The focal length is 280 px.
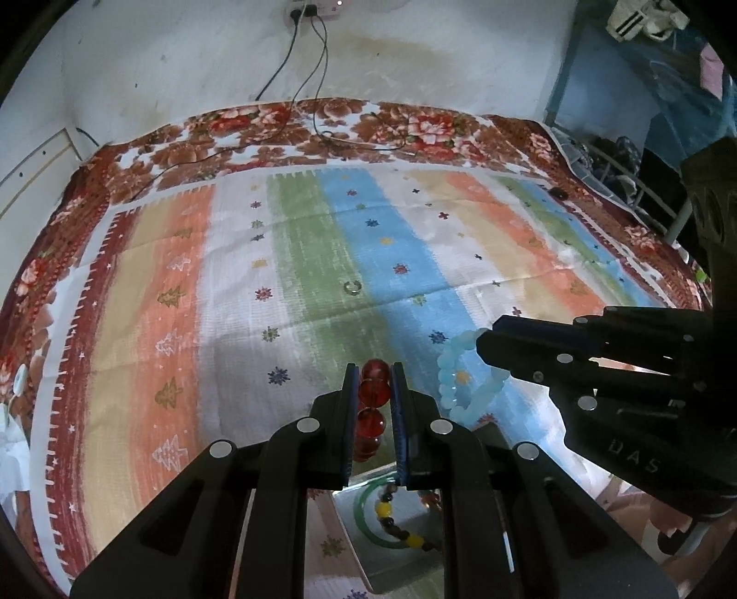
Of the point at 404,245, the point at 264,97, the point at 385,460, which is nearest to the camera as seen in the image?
the point at 385,460

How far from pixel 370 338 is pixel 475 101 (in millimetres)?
1175

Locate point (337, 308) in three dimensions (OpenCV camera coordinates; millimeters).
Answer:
(-44, 6, 343)

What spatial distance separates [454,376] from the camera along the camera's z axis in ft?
0.96

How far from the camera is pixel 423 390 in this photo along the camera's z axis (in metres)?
0.29

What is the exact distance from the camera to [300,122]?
74.3 cm

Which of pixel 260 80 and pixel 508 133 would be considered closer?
pixel 260 80

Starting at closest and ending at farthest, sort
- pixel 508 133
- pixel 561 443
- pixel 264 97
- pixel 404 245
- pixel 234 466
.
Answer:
1. pixel 234 466
2. pixel 561 443
3. pixel 404 245
4. pixel 264 97
5. pixel 508 133

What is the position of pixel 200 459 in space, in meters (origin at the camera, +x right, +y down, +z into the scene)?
(-0.048, 0.043, 0.058)

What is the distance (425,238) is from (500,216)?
0.24 meters

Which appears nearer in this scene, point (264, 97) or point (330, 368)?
point (330, 368)

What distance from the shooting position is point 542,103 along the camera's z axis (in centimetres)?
96.2

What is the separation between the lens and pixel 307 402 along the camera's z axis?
0.26m

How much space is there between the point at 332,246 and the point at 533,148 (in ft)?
3.48

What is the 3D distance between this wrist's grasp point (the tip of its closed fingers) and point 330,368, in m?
0.17

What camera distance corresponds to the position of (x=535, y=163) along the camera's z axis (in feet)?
2.99

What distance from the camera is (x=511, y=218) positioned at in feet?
1.86

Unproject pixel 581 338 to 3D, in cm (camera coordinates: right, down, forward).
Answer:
(9.3, 1.6, 10.2)

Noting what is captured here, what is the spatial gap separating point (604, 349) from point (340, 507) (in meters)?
0.23

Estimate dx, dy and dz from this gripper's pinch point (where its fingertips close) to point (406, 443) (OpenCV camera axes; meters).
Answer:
(0.010, 0.005, -0.057)

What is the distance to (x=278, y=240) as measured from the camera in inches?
16.20

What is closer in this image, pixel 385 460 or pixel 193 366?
pixel 385 460

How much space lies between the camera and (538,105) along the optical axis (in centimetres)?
96.9

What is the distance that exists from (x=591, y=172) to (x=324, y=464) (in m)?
1.60

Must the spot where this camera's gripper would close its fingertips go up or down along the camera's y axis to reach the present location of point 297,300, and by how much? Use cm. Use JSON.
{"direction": "up", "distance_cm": 4.0}

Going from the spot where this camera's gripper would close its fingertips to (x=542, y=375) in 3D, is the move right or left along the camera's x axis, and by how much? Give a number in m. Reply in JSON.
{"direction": "right", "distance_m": 0.068}

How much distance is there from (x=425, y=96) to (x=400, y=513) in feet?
4.01
